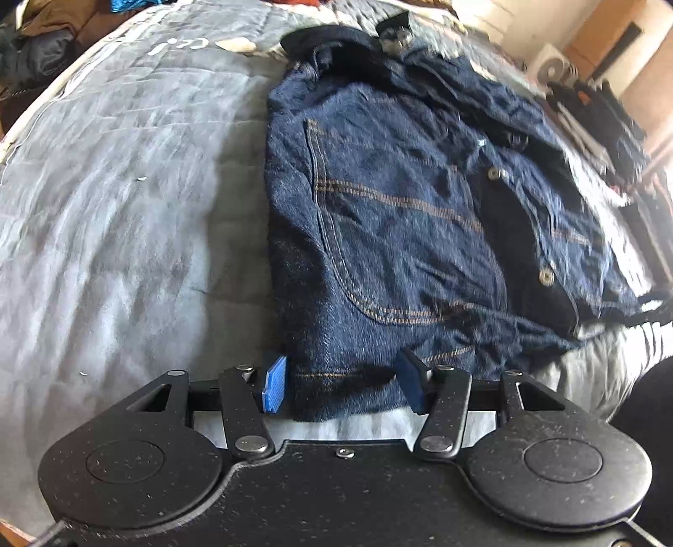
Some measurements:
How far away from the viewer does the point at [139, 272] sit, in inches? 6.0 in.
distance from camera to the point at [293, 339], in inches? 6.0 in.
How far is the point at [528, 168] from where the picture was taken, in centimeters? 42.0 cm.
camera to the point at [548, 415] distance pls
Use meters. 0.064 m.
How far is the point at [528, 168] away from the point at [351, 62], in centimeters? 31.4 cm.
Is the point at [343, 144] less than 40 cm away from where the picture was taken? Yes.
